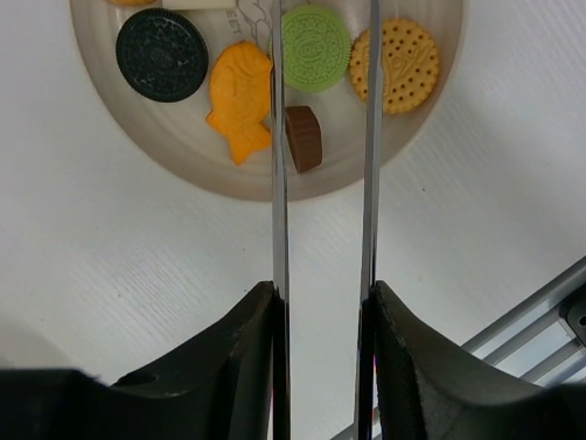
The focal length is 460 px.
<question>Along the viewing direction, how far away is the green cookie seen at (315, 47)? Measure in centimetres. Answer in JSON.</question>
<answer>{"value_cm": 24.3}</answer>
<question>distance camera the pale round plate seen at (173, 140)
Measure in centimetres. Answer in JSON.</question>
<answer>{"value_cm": 25.9}</answer>
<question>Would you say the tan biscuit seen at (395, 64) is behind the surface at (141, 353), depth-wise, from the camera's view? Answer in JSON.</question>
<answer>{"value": false}</answer>
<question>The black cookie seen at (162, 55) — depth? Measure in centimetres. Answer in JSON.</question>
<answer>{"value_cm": 23.8}</answer>
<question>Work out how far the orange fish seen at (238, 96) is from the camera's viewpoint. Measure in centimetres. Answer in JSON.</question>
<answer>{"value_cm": 24.1}</answer>
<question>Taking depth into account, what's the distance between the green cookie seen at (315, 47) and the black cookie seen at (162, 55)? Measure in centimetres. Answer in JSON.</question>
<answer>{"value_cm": 7.9}</answer>
